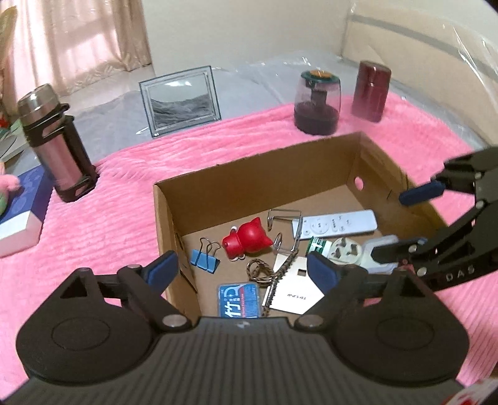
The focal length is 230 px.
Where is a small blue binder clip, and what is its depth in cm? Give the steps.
Pixel: (206, 262)
Edges: (195, 249), (219, 259)
Size in the image = sqrt((219 - 195)**2 + (259 - 249)**2) = 26 px
Physical size ~ 4.0 cm
Distance from the camera = focal length * physical size / size in the image = 230 * 4.0 / 26 = 35.4 cm
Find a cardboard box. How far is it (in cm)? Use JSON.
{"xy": [310, 178], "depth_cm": 38.0}
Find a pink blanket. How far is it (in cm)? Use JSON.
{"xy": [106, 231], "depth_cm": 39.9}
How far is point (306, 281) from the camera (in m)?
0.309
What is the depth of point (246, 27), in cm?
98.9
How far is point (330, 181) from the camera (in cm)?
40.7
